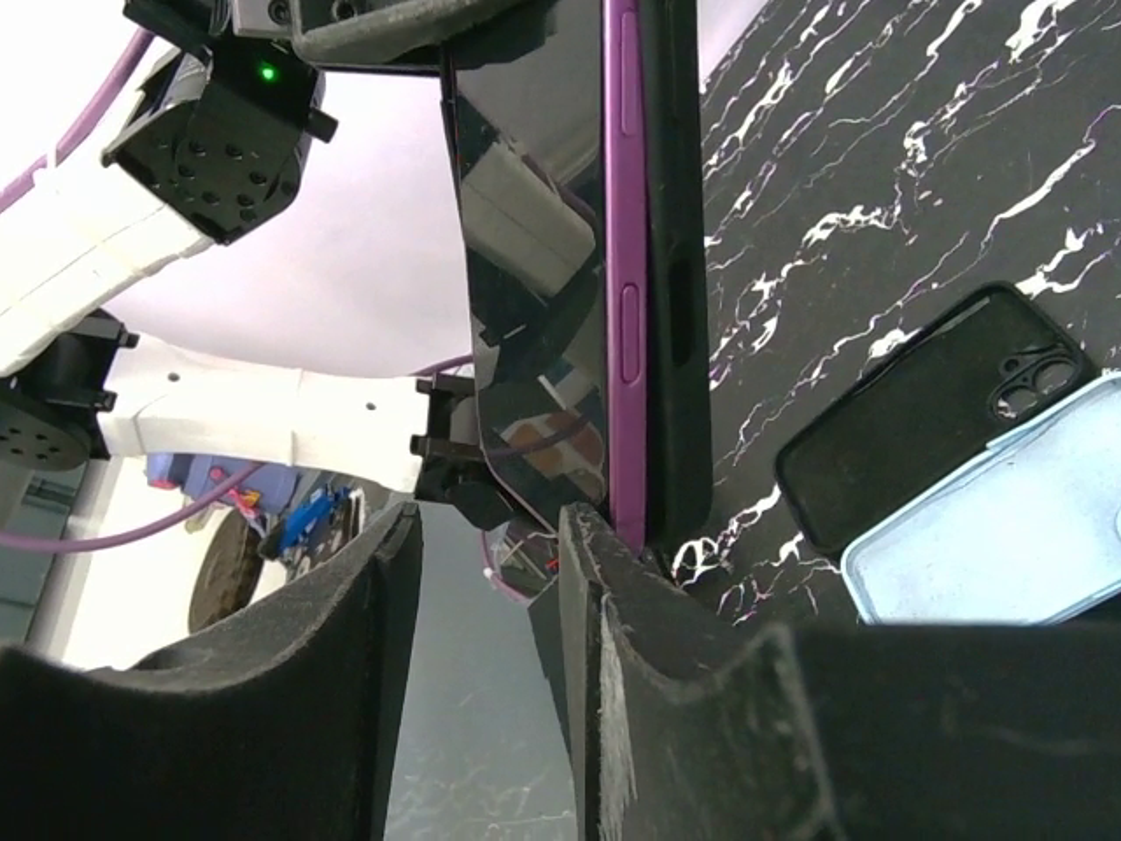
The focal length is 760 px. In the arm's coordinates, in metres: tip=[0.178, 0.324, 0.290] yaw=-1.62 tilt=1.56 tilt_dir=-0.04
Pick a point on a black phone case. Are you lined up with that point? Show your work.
Black phone case: at (992, 363)
Where the gripper would land if lowered vertically: (1072, 753)
Error right in the image ~ 0.039 m, ignoring height (the point only appears left of the landing spot because of the viewpoint)
Error up in the image ~ 0.167 m
Image right, in the arm's axes = (cos(yaw), sin(yaw)) = (cos(-1.62), sin(-1.62)) = (-0.049, -0.999)
Image up, in the arm's axes = (-sin(yaw), cos(yaw)) = (0.999, -0.049)
Move = error right * image right + error up * image up = 0.039 * (-0.049, -0.999) + 0.167 * (0.999, -0.049) = (0.165, -0.047) m
Goal = tip + move = (0.178, 0.324) + (0.165, -0.047) = (0.343, 0.277) m
Length of the move = sqrt(0.165**2 + (-0.047)**2) = 0.172 m
Lined up (within 0.02 m)? 0.172 >= 0.02, so no
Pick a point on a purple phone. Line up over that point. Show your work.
Purple phone: at (543, 79)
Where the gripper would land if lowered vertically: (1072, 753)
Error right in the image ~ 0.054 m, ignoring height (the point only appears left of the landing spot because of the viewpoint)
Error up in the image ~ 0.053 m
Image right, in the arm's axes = (cos(yaw), sin(yaw)) = (cos(-1.62), sin(-1.62)) = (-0.049, -0.999)
Image up, in the arm's axes = (-sin(yaw), cos(yaw)) = (0.999, -0.049)
Move = error right * image right + error up * image up = 0.054 * (-0.049, -0.999) + 0.053 * (0.999, -0.049) = (0.050, -0.057) m
Goal = tip + move = (0.178, 0.324) + (0.050, -0.057) = (0.228, 0.267) m
Length of the move = sqrt(0.050**2 + (-0.057)**2) = 0.076 m
Lined up already (within 0.02 m)? 0.076 >= 0.02, so no
